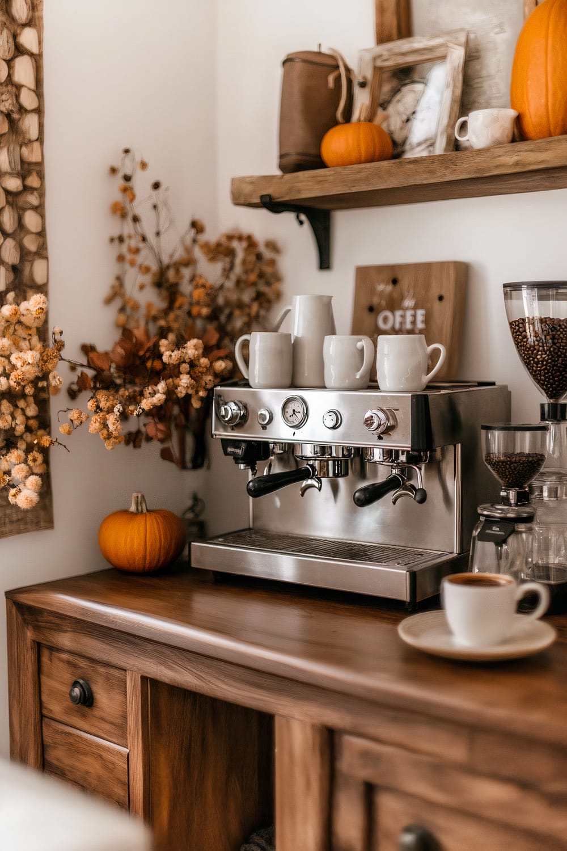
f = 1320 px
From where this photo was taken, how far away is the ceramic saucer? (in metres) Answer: roughly 1.34m
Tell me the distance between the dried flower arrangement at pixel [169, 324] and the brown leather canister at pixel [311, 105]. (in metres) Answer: roughly 0.36m
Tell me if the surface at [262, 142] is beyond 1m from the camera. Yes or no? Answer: yes
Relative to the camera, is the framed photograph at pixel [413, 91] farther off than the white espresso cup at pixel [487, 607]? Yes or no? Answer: yes
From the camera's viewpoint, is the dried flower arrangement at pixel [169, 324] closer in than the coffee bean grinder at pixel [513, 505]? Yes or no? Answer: no
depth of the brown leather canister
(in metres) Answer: roughly 1.75m
